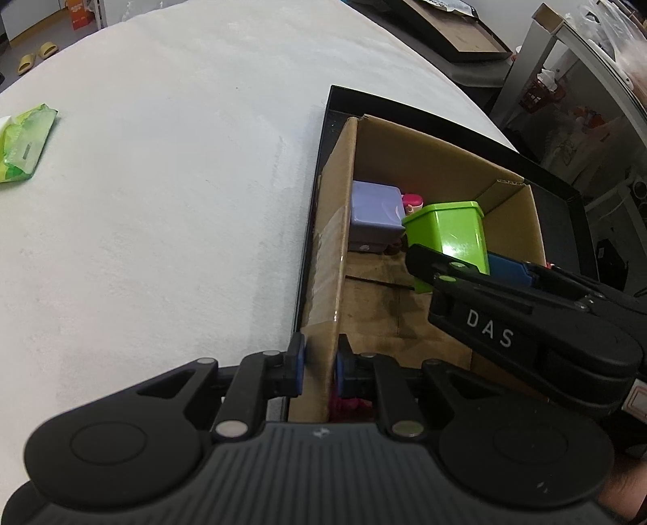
> Estimate the camera's range to the green container near (x=449, y=234).
15.5 centimetres
> Tell which is farther away: pixel (x=466, y=118) or pixel (x=176, y=243).
Pixel (x=466, y=118)
> Find which of pixel (x=209, y=27) and pixel (x=131, y=458) lies farther from the camera.
Pixel (x=209, y=27)
> Camera distance of pixel (x=472, y=196)?
22.0 centimetres
> How far does pixel (x=185, y=101) lie from the point of view of this shot?
26.7 centimetres
